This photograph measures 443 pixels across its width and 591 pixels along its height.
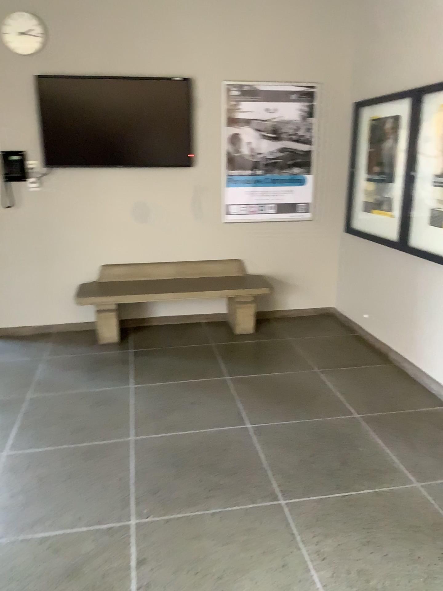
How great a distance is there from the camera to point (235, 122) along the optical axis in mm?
4418

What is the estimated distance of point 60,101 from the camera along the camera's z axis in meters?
4.06

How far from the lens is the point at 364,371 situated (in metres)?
3.66

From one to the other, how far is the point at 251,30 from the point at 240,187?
134 centimetres

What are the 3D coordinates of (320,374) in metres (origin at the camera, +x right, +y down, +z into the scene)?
(0.74, 0.63, 3.62)

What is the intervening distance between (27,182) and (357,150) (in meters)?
2.84

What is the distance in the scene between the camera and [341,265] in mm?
4711

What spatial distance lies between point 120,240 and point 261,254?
1352 mm

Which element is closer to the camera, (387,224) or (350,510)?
(350,510)

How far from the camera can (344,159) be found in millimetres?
4656

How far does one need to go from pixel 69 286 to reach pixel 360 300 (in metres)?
2.64

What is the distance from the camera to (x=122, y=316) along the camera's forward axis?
15.0 feet

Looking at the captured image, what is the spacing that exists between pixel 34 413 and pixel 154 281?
5.14 ft

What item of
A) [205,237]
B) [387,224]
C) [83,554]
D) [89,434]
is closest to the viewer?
[83,554]

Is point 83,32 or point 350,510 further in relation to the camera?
point 83,32

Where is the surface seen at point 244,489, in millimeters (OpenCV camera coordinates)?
(116, 969, 2379)

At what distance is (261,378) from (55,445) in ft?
4.87

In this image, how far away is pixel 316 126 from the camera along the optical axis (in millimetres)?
4555

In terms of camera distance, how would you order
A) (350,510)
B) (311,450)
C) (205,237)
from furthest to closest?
(205,237)
(311,450)
(350,510)

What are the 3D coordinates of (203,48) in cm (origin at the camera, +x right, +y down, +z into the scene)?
(-15, -207, 423)

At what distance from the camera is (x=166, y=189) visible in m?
4.48

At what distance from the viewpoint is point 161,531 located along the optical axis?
212 cm

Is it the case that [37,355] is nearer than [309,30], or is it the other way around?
[37,355]
